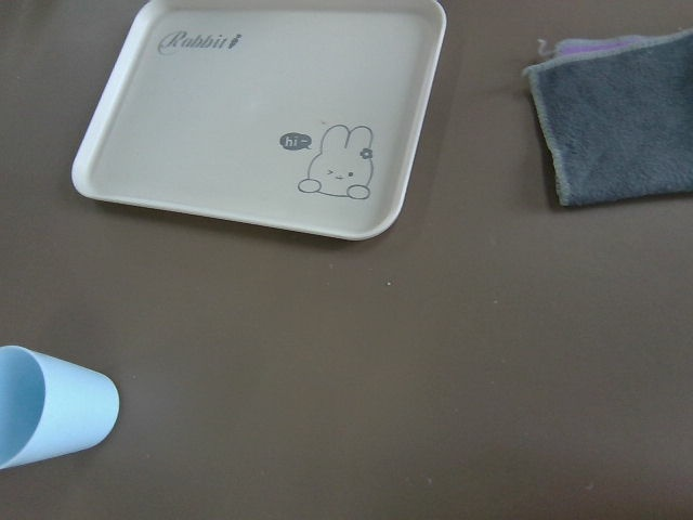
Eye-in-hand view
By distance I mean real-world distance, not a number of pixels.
Distance (the spot at (677, 325), the spot at (88, 269)) = 0.45m
Distance (the spot at (53, 290), the spot at (66, 359)) = 0.06m
Distance (the spot at (669, 450), the spot at (361, 108)) = 0.32m
depth of the spot at (66, 359) = 0.41m
depth reading for the spot at (677, 325) = 0.31m
